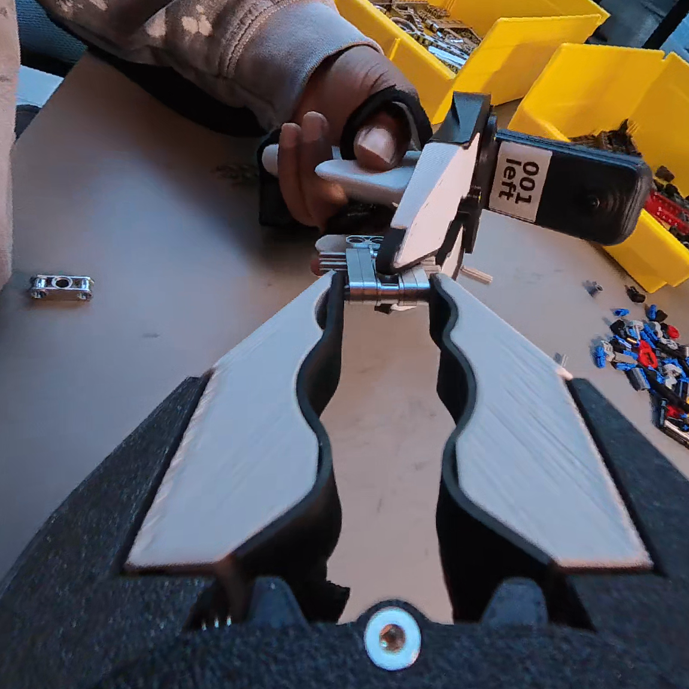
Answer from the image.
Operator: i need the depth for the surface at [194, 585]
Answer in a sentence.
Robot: The scene depth at the surface at [194, 585] is 6.4 centimeters.
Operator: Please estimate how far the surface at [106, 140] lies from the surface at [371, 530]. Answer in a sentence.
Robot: The distance from the surface at [106, 140] to the surface at [371, 530] is 25.8 centimeters.
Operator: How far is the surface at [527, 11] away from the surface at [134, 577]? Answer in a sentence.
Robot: The surface at [527, 11] and the surface at [134, 577] sit about 69.8 centimeters from each other.
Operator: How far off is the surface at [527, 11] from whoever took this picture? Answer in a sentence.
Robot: By my estimate, the surface at [527, 11] is 55.3 centimeters from the camera.
